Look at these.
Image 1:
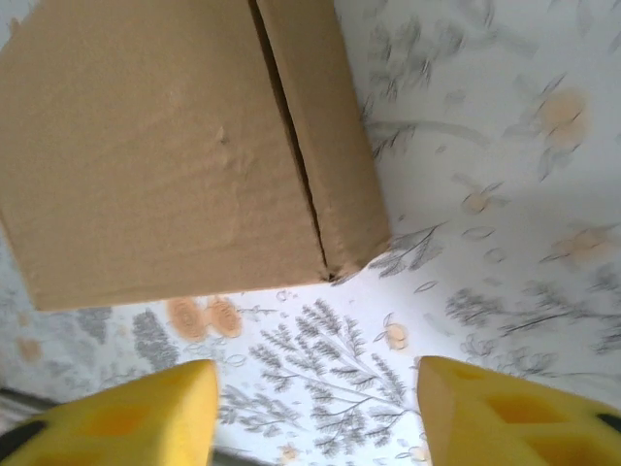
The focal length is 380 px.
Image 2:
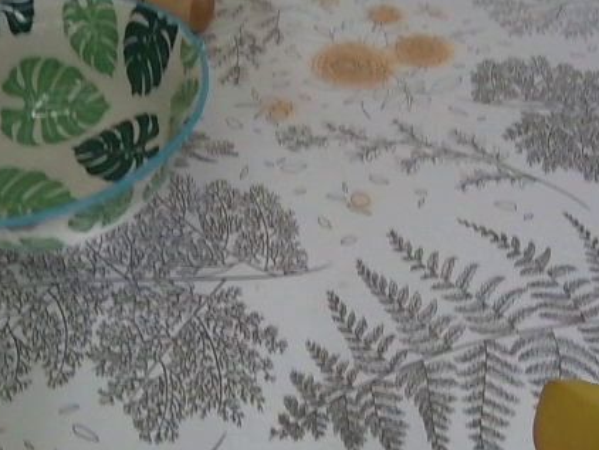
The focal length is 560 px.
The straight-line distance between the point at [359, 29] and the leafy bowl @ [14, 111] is 19 centimeters.
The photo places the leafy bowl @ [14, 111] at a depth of 22 centimeters.
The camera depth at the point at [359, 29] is 31 centimeters.
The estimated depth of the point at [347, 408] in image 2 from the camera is 17 centimeters.
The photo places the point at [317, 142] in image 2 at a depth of 25 centimeters.
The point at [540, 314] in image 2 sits 20 centimeters from the camera.
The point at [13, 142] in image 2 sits 22 centimeters from the camera.
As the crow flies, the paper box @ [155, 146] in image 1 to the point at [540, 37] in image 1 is 15 centimeters.
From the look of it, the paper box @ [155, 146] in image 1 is 16 centimeters from the camera.
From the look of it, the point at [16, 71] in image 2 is 22 centimeters from the camera.
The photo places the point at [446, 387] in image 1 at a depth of 7 centimeters.
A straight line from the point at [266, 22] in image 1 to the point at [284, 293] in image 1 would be 14 centimeters long.
